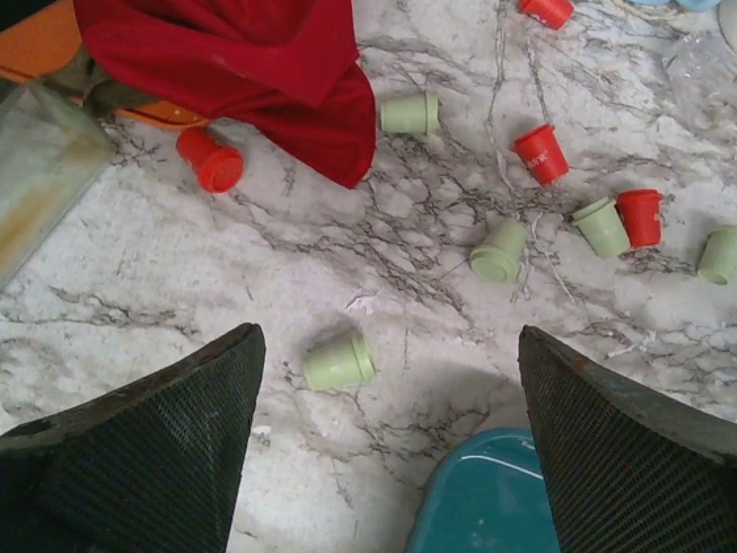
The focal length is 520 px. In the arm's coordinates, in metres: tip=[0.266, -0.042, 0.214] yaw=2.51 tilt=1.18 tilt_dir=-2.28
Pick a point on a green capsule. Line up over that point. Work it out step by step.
Green capsule: pixel (338, 361)
Going straight down, the gripper lands at: (333, 389)
Offset right in the image ≈ 0.002 m
Offset up in the image ≈ 0.015 m
Image right, in the arm's axes = (cos(yaw), sin(yaw)) = (cos(2.51), sin(2.51)) = (-0.807, 0.590)
Image up, in the arm's axes = (-sin(yaw), cos(yaw)) = (-0.590, -0.807)
Move = offset right × image right + offset up × image up = 0.002 × (-0.807, 0.590) + 0.015 × (-0.590, -0.807) = (-0.010, -0.011) m
New position = tip + move = (0.266, -0.042) + (-0.010, -0.011) = (0.256, -0.053) m
Length of the move = √((-0.010)² + (-0.011)²) = 0.015 m
Lined up before the move (within 0.02 m)? 0.015 < 0.02, so yes
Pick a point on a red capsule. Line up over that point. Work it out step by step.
Red capsule: pixel (212, 163)
Going straight down, the gripper lands at: (333, 389)
Offset right in the image ≈ -0.087 m
Offset up in the image ≈ 0.147 m
Image right, in the arm's axes = (cos(yaw), sin(yaw)) = (cos(2.51), sin(2.51)) = (-0.807, 0.590)
Image up, in the arm's axes = (-sin(yaw), cos(yaw)) = (-0.590, -0.807)
Move = offset right × image right + offset up × image up = -0.087 × (-0.807, 0.590) + 0.147 × (-0.590, -0.807) = (-0.017, -0.170) m
New position = tip + move = (0.266, -0.042) + (-0.017, -0.170) = (0.249, -0.212) m
Length of the move = √((-0.017)² + (-0.170)²) = 0.171 m
Lined up before the move (within 0.02 m)? 0.171 ≥ 0.02, so no
